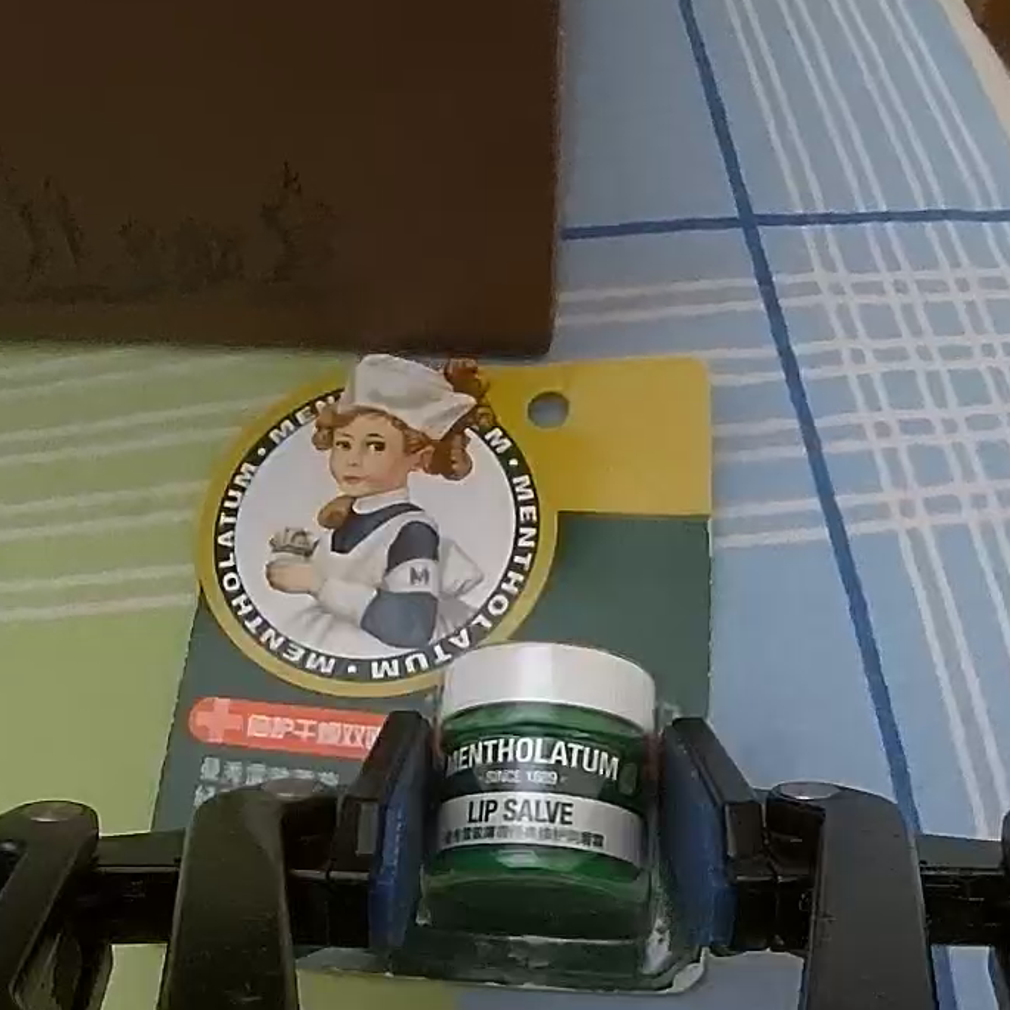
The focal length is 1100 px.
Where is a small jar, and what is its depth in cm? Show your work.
Position in the image: (544, 726)
Edges: (534, 934), (550, 643)
Apparent size = √((550 - 534)² + (934 - 643)²) = 291 px
Actual size ≈ 3.6 cm
Distance = focal length × actual size / apparent size = 1100 × 3.6 / 291 = 13.6 cm
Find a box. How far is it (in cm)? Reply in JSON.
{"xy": [192, 40], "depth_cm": 14.6}
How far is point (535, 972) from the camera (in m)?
0.135
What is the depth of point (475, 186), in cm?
17.1
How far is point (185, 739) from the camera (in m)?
0.172
